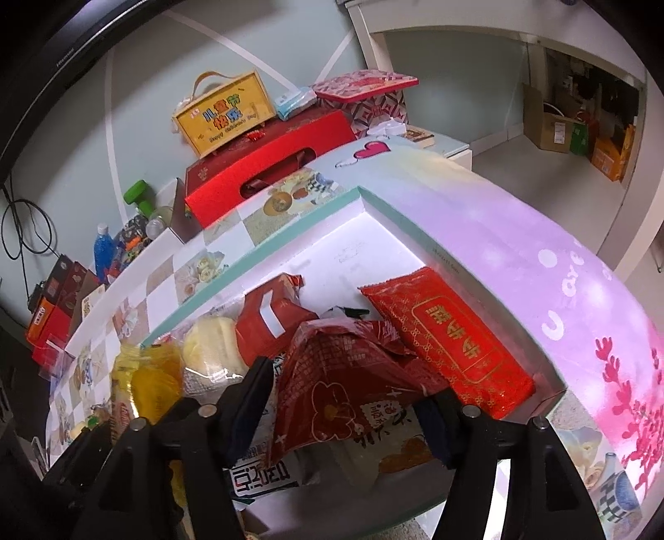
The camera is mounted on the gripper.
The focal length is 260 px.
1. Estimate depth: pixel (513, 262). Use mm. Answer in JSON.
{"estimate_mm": 164}
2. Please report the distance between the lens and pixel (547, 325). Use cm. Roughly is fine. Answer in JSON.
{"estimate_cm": 13}
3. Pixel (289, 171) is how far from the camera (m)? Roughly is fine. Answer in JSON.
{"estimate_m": 0.42}
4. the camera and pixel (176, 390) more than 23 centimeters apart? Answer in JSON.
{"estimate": false}
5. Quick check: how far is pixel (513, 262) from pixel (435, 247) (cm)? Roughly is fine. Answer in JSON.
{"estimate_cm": 7}
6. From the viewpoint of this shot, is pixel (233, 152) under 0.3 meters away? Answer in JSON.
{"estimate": false}
